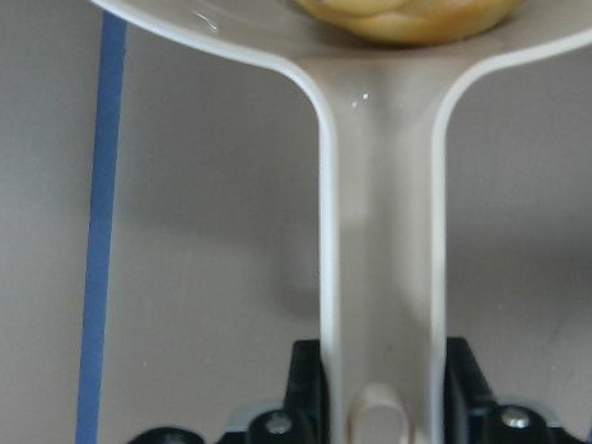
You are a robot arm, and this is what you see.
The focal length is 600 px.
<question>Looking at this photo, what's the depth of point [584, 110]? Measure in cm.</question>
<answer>24.9 cm</answer>
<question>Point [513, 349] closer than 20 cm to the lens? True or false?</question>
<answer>false</answer>
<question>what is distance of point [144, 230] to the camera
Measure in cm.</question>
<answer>26.4 cm</answer>
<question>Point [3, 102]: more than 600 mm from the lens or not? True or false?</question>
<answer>false</answer>
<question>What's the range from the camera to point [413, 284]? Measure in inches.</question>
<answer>5.8 in</answer>
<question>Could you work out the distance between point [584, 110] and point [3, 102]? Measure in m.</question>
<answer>0.247 m</answer>
